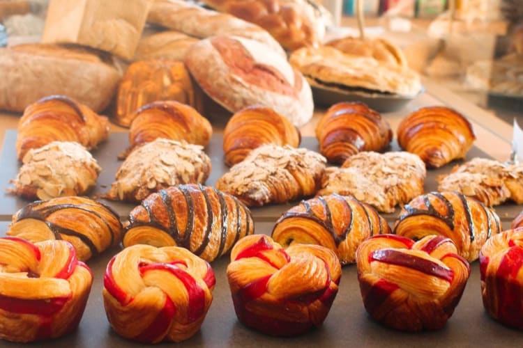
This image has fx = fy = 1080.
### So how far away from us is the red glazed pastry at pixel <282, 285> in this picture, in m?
0.86 m.

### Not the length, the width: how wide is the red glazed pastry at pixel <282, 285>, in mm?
89 mm.

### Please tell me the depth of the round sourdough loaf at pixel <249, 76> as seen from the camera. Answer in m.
1.57 m.

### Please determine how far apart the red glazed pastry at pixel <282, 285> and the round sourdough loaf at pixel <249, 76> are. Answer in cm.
74 cm.

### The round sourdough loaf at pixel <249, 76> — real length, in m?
0.20 m.

